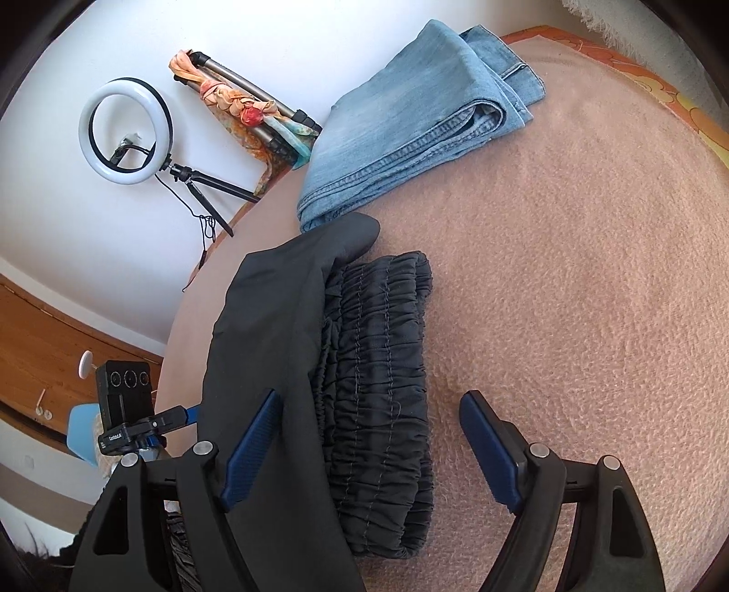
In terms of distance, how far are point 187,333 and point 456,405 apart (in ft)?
1.94

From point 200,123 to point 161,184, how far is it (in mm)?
226

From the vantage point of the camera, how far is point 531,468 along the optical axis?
0.200 feet

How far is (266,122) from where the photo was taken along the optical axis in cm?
33.4

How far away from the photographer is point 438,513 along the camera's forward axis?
0.335 ft

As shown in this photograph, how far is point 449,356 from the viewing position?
133mm

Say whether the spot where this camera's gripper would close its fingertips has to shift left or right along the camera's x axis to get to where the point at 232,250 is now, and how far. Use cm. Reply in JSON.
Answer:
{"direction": "left", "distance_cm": 25.8}

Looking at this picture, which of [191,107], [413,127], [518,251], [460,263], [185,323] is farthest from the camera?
[185,323]

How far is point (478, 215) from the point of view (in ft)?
0.50

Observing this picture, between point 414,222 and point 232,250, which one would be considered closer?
point 414,222

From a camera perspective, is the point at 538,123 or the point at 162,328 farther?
the point at 162,328

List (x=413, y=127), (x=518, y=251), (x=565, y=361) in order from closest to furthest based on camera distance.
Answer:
(x=565, y=361) < (x=518, y=251) < (x=413, y=127)

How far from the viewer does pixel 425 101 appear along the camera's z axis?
0.611ft

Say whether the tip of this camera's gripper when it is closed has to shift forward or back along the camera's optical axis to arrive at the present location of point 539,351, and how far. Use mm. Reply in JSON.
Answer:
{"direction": "back", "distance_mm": 25}

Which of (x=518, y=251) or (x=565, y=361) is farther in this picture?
(x=518, y=251)

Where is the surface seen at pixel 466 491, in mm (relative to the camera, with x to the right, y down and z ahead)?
(44, 77, 100)

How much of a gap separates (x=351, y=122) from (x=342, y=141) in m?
0.04

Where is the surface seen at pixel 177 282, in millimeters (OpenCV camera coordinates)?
(-747, -131, 922)

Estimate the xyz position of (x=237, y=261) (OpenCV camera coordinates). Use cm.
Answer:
(-21.6, -9.0, 42.7)

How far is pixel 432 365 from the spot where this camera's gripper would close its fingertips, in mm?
35

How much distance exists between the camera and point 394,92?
0.23 m

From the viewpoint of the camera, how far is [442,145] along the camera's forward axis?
0.545 feet

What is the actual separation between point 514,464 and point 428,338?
3.48 inches

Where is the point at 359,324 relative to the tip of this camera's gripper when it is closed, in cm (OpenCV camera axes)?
(-0.4, -3.2, 0.5)

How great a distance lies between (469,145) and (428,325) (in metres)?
0.13

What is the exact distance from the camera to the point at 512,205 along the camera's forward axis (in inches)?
5.45

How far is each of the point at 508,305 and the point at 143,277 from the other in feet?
4.14
